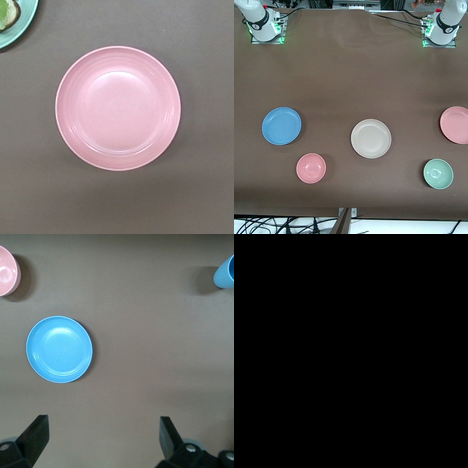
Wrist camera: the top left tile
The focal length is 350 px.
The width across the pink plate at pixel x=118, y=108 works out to 20cm.
